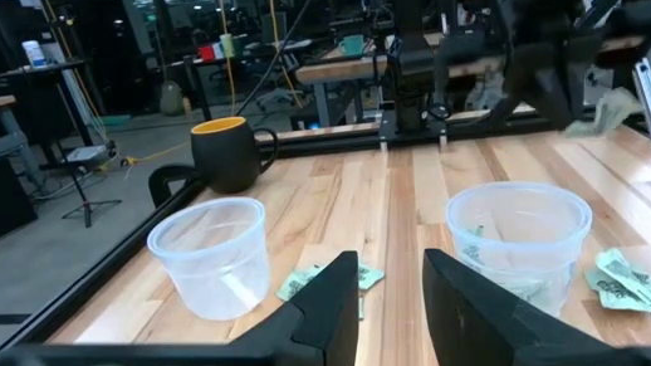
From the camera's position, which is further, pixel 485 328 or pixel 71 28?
pixel 71 28

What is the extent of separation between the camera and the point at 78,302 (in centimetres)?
45.0

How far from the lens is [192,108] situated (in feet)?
17.983

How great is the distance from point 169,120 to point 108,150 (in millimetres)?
1216

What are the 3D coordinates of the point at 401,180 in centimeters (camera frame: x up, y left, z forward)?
(0.3, -11.6, 60.8)

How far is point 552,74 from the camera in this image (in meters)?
0.320

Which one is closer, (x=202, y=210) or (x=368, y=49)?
(x=202, y=210)

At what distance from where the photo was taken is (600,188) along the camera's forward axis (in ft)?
1.572

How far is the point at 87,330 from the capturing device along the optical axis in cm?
40.8

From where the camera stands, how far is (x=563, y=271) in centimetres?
27.1

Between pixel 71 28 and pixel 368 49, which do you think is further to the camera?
pixel 71 28

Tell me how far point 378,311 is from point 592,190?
326mm

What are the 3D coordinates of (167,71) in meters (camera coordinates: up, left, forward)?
(1.329, 1.868, 5.051)

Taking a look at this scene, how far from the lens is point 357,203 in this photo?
0.566m

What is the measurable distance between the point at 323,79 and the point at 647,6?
167.0 centimetres

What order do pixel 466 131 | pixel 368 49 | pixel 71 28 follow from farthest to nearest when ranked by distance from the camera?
pixel 71 28 > pixel 368 49 > pixel 466 131

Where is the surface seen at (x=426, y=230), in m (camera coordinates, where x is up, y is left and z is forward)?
(-0.056, -0.118, 0.465)

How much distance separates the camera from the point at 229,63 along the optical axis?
439.0 centimetres

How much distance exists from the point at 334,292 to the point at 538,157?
61.6 cm

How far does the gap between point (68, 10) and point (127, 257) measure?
5.540m

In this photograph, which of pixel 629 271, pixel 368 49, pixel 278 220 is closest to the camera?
pixel 629 271

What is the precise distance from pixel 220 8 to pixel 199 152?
442.6 centimetres

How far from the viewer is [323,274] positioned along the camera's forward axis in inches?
3.47
